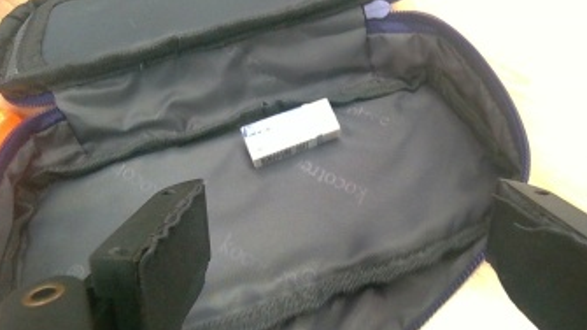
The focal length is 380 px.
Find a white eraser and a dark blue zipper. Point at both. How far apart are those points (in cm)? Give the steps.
White eraser: at (295, 130), depth ≈ 17.3 cm
Dark blue zipper: at (42, 121), depth ≈ 17.0 cm
Difference in the image plane ≈ 11.4 cm
Depth difference = 17.3 − 17.0 = 0.3 cm
Straight-line distance = √(difference in the image plane² + depth difference²) = √(11.4² + 0.3²) = 11.4 cm
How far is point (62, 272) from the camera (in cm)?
15.1
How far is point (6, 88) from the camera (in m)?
0.169
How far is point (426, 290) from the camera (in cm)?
13.5
